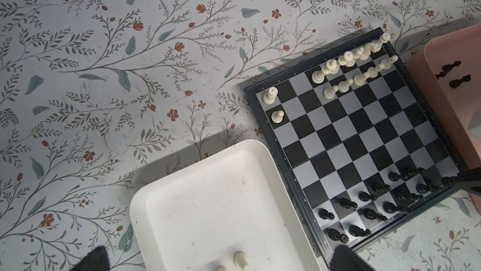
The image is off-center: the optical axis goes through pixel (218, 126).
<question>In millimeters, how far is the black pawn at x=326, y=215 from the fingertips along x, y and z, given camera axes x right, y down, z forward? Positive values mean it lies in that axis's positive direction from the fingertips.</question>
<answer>137, 52, 197</answer>
